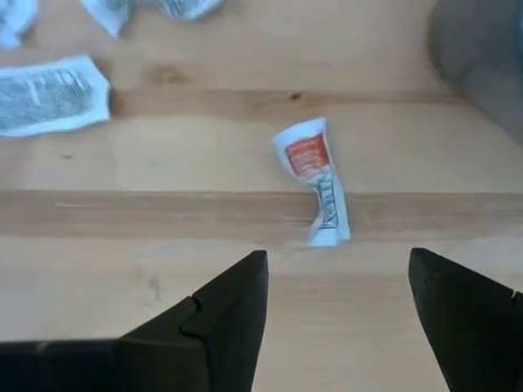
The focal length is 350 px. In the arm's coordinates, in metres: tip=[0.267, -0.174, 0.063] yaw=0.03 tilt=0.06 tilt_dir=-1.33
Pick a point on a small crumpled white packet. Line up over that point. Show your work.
Small crumpled white packet: at (311, 179)
Spot straight below the gripper: (323, 186)
Offset right in the image ≈ -0.006 m
Offset up in the image ≈ 0.004 m
Image right, in the arm's axes = (cos(yaw), sin(yaw)) = (cos(0.03), sin(0.03)) = (1.000, 0.030)
Image up, in the arm's axes = (-sin(yaw), cos(yaw)) = (-0.030, 1.000)
Move = offset right * image right + offset up * image up = -0.006 * (1.000, 0.030) + 0.004 * (-0.030, 1.000) = (-0.006, 0.004) m
New position = tip + move = (0.267, -0.174) + (-0.006, 0.004) = (0.261, -0.170) m
Distance to move = sqrt((-0.006)^2 + 0.004^2) = 0.007 m
Already lined up (within 0.02 m)? 0.007 < 0.02, so yes
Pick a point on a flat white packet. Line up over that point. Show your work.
Flat white packet: at (36, 97)
Spot straight below the gripper: (323, 186)
Offset right in the image ≈ -0.127 m
Offset up in the image ≈ 0.043 m
Image right, in the arm's axes = (cos(yaw), sin(yaw)) = (cos(0.03), sin(0.03)) = (1.000, 0.030)
Image up, in the arm's axes = (-sin(yaw), cos(yaw)) = (-0.030, 1.000)
Move = offset right * image right + offset up * image up = -0.127 * (1.000, 0.030) + 0.043 * (-0.030, 1.000) = (-0.128, 0.039) m
New position = tip + move = (0.267, -0.174) + (-0.128, 0.039) = (0.139, -0.135) m
Distance to move = sqrt((-0.128)^2 + 0.039^2) = 0.134 m
Already lined up (within 0.02 m)? 0.134 >= 0.02, so no
